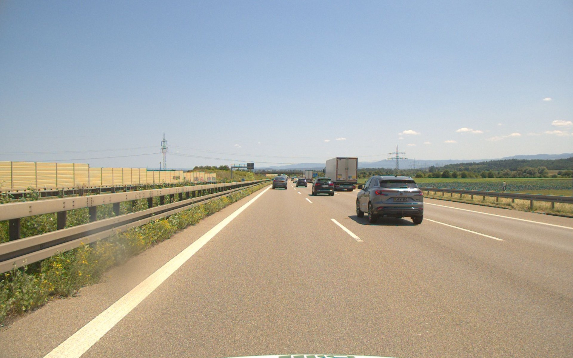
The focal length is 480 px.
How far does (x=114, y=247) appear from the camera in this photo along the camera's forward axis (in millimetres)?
8135

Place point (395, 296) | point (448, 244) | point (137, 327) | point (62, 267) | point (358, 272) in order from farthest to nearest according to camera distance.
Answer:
1. point (448, 244)
2. point (358, 272)
3. point (395, 296)
4. point (62, 267)
5. point (137, 327)

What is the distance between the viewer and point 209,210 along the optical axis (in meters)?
18.9

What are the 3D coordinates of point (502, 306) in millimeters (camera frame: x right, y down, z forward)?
(2614, 1536, 5960)

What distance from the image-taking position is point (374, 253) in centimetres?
995

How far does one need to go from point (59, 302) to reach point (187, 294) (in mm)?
1523

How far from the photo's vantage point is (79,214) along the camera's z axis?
8989 mm

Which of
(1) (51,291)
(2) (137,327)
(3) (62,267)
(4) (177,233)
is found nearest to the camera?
(2) (137,327)

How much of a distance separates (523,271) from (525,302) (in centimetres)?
228

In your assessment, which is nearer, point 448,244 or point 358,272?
point 358,272

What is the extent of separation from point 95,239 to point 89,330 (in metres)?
3.34

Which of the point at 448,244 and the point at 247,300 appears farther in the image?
the point at 448,244

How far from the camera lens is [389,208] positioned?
1473 cm

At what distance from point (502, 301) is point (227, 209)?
711 inches

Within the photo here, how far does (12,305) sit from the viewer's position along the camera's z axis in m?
4.77

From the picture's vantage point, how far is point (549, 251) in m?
10.4

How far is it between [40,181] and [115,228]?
5365cm

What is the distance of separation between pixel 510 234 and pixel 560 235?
4.20 feet

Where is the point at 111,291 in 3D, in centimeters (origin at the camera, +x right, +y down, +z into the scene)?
(-242, 148, 650)

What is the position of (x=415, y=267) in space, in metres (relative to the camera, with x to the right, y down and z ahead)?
(2.17, 1.53, 8.44)

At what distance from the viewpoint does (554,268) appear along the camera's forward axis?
8.50 m

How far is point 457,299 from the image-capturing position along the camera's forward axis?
245 inches

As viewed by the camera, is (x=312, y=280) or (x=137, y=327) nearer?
(x=137, y=327)
